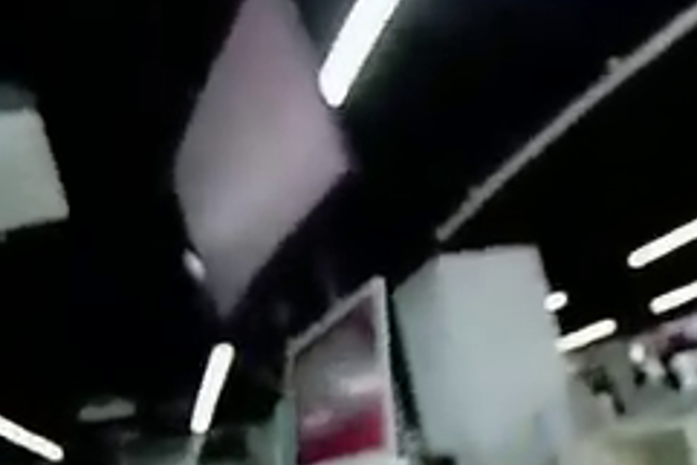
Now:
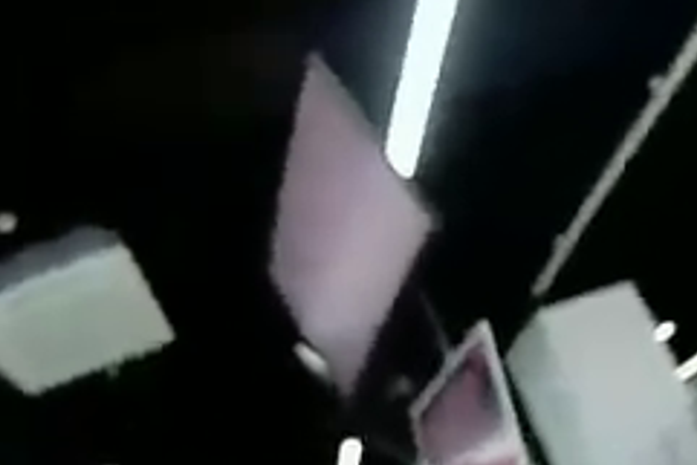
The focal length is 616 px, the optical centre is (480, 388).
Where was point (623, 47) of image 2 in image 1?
[587, 25]
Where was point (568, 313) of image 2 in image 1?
[465, 264]
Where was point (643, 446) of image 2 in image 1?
[513, 415]
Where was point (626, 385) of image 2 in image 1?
[507, 348]
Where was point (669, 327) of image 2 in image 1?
[561, 298]
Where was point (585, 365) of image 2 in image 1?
[471, 319]
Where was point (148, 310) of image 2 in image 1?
[48, 182]
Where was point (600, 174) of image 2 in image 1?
[531, 137]
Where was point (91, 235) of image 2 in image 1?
[6, 93]
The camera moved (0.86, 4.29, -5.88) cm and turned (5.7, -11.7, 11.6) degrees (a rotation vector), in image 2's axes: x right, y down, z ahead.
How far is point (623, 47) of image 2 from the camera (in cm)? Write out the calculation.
Same point in image 1: (587, 25)
Lens distortion: too large to triangulate
Estimated depth: about 273.9 cm
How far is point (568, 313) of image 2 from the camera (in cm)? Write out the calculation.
Same point in image 1: (465, 264)
Lens distortion: small
Corrected for the turn = (465, 264) rotated by (-5.7, 11.7, -11.6) degrees = (572, 318)
Parallax in y = 318 - 313 = 5 px, too small to triangulate
Estimated depth: about 477.9 cm
